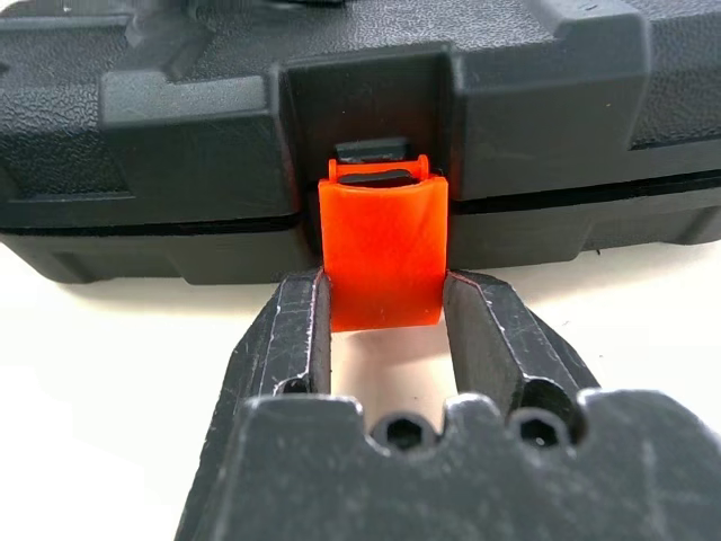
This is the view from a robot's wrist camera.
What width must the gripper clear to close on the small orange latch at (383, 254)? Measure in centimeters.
Around 2.8cm across.

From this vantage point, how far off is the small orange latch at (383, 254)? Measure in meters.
Close to 0.098m.

